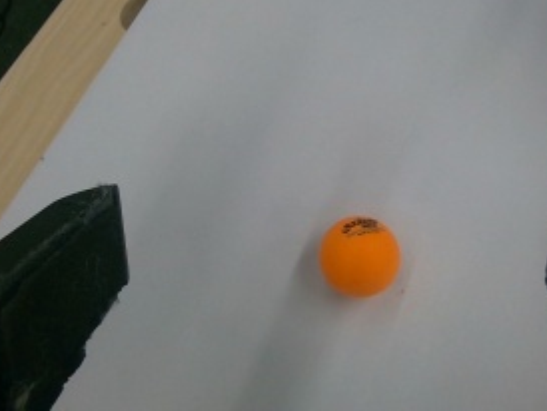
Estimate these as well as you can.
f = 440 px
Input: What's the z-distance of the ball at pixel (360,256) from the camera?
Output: 207 mm.
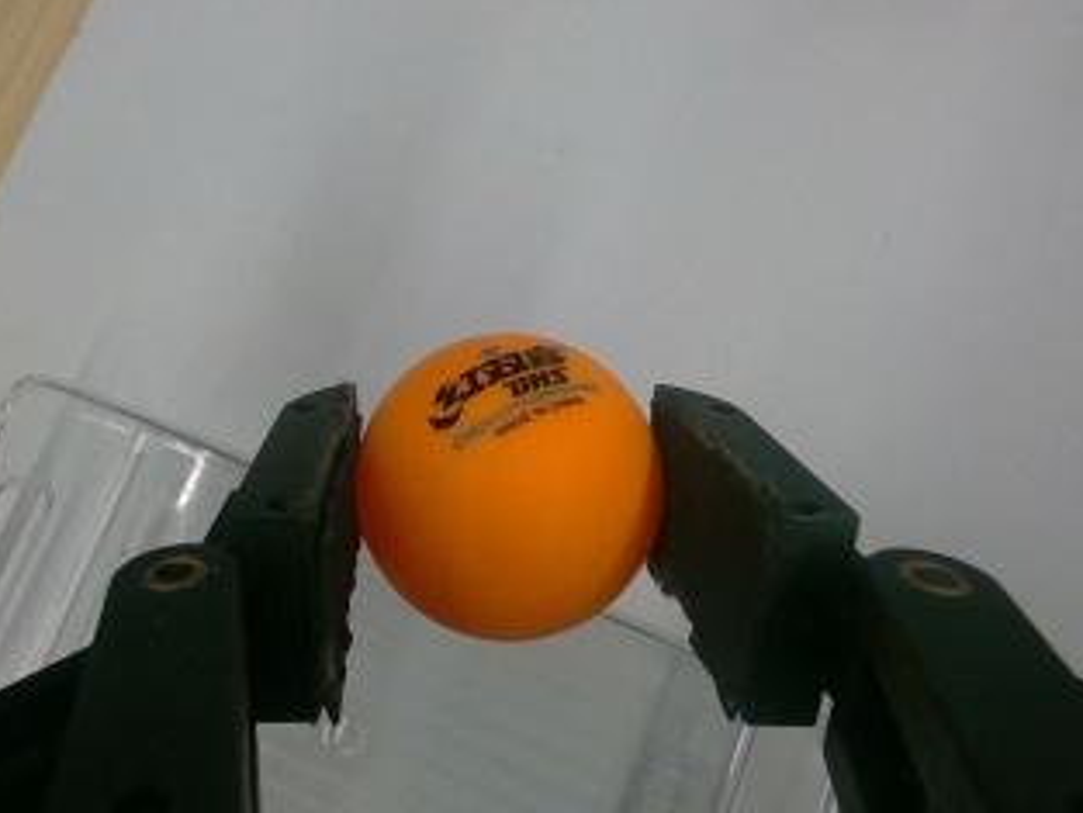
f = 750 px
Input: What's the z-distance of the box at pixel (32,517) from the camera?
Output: 320 mm.
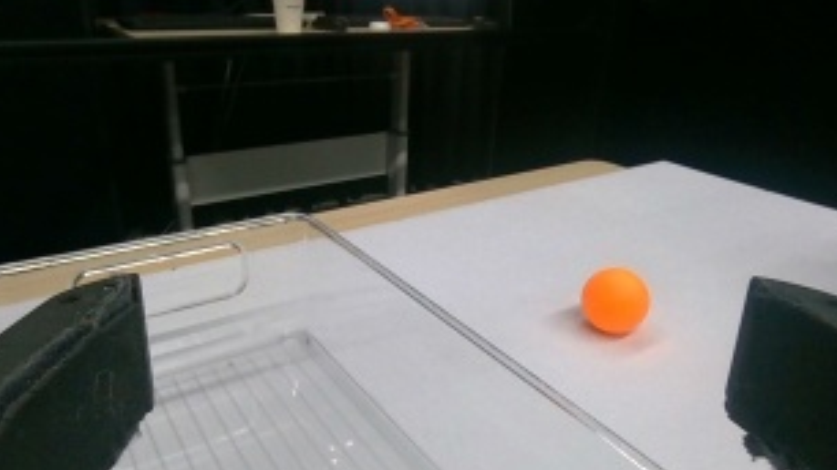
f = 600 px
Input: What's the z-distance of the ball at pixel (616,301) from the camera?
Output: 356 mm.
